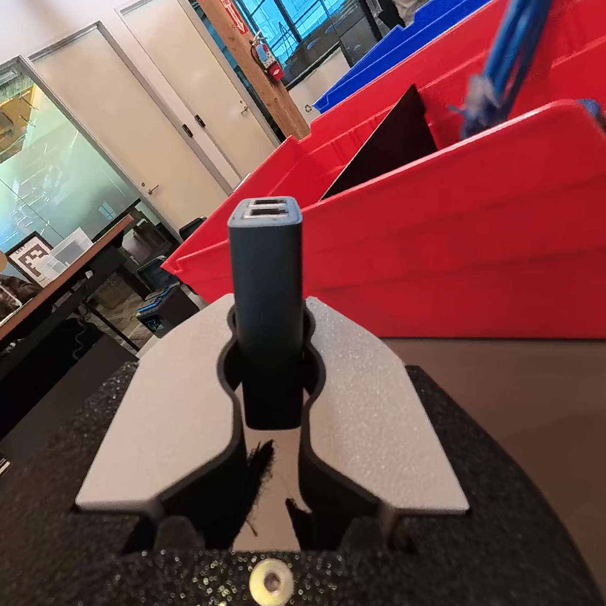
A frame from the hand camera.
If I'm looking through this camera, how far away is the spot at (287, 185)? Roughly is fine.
around 40 centimetres
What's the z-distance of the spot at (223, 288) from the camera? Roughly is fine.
around 28 centimetres
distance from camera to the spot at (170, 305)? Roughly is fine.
around 46 centimetres
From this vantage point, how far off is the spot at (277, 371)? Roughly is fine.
around 10 centimetres
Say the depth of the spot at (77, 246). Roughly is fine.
around 176 centimetres
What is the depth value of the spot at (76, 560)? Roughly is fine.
around 5 centimetres
